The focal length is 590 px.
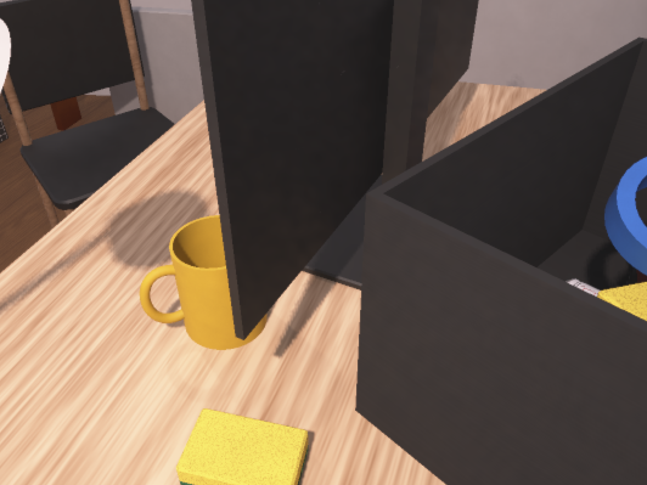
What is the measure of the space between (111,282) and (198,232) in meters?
0.15

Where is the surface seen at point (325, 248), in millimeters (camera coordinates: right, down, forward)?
(1, 7, 673)

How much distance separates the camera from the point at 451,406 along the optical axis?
0.41 metres

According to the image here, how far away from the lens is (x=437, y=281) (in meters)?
0.36

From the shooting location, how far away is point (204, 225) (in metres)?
0.57

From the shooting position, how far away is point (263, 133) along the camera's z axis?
385 mm

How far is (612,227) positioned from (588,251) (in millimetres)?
262

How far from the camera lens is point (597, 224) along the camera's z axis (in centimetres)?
69.7

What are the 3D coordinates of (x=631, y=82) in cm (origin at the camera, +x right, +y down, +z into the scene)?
(29.6, -15.5, 60.5)

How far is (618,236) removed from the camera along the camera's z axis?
16.91 inches

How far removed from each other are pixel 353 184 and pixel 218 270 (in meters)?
0.16

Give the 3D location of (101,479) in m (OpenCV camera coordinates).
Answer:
(-0.177, 0.189, 0.450)

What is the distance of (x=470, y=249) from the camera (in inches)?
13.20

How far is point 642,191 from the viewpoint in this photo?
2.117 ft

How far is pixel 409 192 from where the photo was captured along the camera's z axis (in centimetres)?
39.9
